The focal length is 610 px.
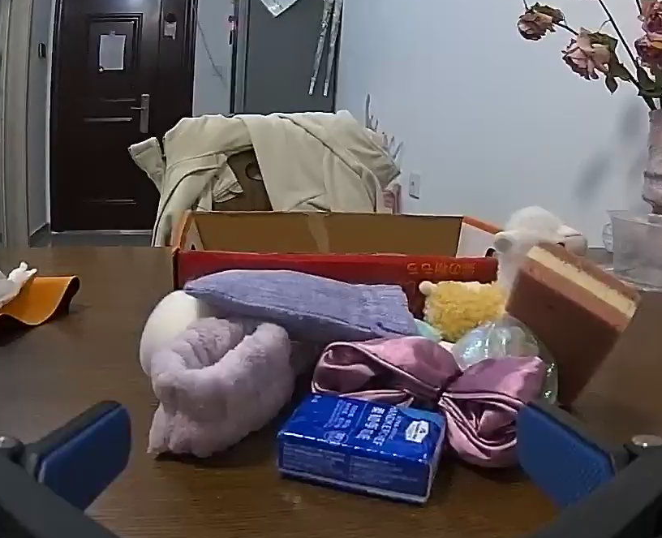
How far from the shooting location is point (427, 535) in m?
0.241

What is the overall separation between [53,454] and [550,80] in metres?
1.408

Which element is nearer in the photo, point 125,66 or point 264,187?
point 264,187

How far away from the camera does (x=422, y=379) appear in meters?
0.314

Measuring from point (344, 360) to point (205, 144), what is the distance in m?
1.038

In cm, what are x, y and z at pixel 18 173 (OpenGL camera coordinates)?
(-213.0, 64.4, -370.0)

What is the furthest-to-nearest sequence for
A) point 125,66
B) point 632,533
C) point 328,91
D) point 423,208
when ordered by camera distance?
point 125,66
point 328,91
point 423,208
point 632,533

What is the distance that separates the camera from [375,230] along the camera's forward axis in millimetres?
691

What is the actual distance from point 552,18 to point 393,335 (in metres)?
0.791

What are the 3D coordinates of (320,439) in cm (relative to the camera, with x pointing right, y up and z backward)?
(-0.5, -7.9, -27.2)

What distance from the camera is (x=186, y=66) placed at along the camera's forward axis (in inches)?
178.77

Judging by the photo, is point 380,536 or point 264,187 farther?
point 264,187

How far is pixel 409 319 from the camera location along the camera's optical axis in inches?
14.67

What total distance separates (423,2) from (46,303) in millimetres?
1897

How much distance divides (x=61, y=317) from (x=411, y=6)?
199.2 cm

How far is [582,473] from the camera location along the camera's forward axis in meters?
0.106

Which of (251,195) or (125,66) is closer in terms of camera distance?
(251,195)

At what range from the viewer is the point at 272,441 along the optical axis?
316 millimetres

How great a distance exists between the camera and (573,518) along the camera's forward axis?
7.0cm

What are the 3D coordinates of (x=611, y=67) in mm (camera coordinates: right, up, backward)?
(430, 306, -819)

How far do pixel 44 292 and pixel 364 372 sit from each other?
31.9 cm

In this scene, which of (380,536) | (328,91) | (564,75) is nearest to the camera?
(380,536)

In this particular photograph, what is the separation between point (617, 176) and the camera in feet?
3.564
